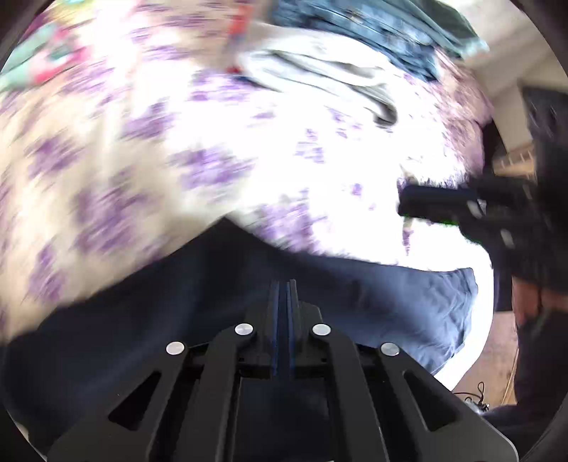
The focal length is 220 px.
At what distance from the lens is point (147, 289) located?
11.0 centimetres

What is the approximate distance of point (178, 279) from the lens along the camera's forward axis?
118 millimetres

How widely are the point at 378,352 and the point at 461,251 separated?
33.5cm

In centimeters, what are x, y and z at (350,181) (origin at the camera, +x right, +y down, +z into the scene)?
(6.1, -4.6, 18.1)

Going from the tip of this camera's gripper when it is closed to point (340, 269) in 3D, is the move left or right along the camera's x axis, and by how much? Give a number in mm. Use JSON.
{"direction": "right", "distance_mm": 46}

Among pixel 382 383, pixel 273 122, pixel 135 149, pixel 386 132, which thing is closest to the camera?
pixel 382 383

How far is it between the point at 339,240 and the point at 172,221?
0.12 metres

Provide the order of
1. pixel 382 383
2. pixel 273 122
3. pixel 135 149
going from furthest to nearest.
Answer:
pixel 273 122 > pixel 135 149 > pixel 382 383

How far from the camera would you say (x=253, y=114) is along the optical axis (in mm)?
156

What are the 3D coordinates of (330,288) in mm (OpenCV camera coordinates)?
(36, 40, 155)

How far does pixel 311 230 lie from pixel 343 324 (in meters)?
0.08

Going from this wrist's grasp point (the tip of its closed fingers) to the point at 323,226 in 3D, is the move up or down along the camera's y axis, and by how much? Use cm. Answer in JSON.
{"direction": "up", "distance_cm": 4.0}

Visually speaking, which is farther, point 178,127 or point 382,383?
point 178,127

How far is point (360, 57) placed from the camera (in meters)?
0.17

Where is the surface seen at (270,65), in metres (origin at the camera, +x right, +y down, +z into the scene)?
(-0.011, -0.165, 0.167)

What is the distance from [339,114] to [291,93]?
5.2 cm

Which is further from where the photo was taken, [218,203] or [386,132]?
[386,132]

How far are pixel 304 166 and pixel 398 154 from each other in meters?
0.14

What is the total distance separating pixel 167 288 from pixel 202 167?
0.08 m

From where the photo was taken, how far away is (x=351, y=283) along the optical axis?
16.1 centimetres

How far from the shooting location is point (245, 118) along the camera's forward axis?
0.15 meters

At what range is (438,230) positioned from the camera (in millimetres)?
235

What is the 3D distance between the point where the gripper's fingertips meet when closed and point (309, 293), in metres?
0.03

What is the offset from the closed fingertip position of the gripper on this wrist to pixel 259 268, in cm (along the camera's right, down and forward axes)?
(-1.4, -1.2, 0.7)

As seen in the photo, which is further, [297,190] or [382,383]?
[297,190]

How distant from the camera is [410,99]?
26.5 centimetres

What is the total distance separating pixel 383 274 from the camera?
0.17 metres
